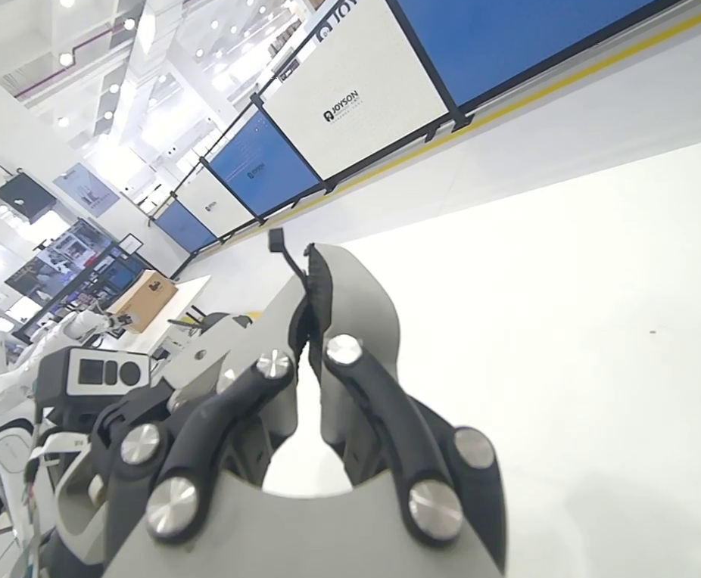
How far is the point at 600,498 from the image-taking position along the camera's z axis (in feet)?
0.753

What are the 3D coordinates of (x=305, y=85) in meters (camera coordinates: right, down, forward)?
(-0.327, -1.549, 2.514)

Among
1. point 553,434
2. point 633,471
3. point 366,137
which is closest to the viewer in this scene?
point 633,471

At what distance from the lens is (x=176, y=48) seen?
4969mm

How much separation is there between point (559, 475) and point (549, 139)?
179.1 cm

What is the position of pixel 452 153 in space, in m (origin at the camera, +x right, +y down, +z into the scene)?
(0.627, -0.829, 2.127)

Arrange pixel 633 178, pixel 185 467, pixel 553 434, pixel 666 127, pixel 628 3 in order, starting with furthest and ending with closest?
1. pixel 628 3
2. pixel 666 127
3. pixel 633 178
4. pixel 553 434
5. pixel 185 467

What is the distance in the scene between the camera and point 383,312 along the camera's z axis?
10.3 centimetres

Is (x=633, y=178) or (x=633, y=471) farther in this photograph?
(x=633, y=178)

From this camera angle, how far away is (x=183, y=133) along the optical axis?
519.4 centimetres

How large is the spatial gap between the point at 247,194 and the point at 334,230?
5.629 feet

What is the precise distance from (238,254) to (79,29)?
4339 mm

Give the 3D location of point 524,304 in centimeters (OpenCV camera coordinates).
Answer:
(17.3, 1.4, 35.8)

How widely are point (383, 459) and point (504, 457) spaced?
24.8 cm

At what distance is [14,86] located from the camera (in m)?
4.371

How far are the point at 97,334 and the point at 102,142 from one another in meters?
5.401

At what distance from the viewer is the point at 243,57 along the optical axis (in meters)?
5.179

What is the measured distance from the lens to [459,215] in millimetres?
534

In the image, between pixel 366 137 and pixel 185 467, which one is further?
pixel 366 137

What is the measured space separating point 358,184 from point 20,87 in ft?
18.483

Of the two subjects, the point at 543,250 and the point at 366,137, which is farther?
the point at 366,137

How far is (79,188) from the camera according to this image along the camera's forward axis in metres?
4.533

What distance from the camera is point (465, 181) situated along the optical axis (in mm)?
1852
